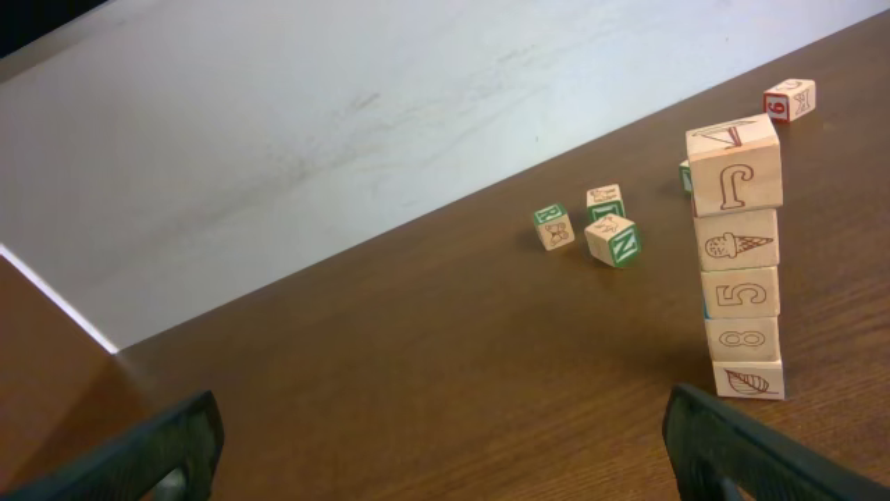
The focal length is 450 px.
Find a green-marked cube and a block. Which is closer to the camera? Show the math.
Green-marked cube: at (604, 196), depth ≈ 42.1 cm
Block: at (733, 146), depth ≈ 17.5 cm
Comparison: 17.5 < 42.1
Closer: block
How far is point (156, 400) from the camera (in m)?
0.519
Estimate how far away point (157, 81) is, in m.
0.523
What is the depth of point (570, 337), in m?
0.338
